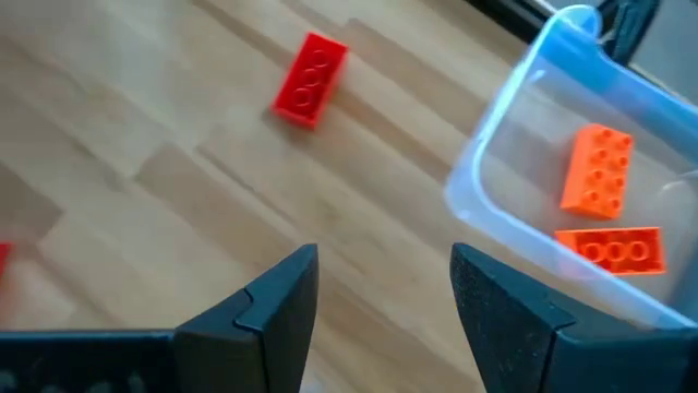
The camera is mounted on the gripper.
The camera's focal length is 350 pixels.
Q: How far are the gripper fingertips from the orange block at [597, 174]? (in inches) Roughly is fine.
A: Approximately 9 in.
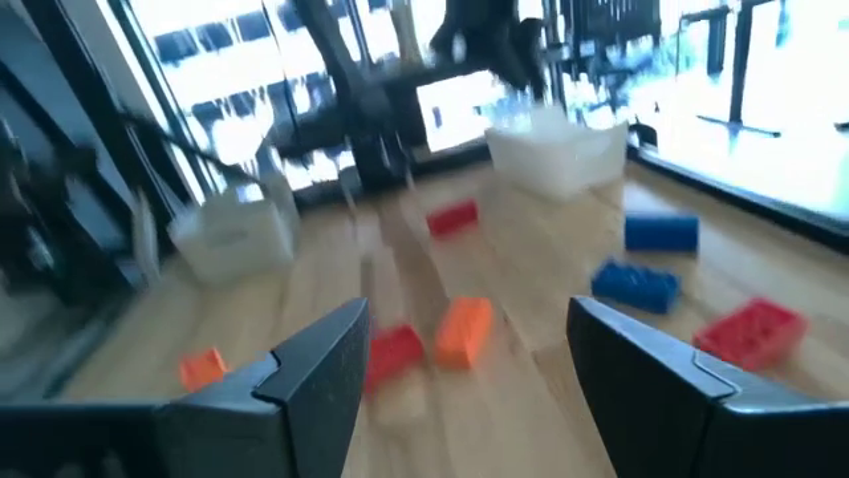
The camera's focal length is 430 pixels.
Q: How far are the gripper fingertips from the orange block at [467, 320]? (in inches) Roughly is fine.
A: Approximately 10 in.
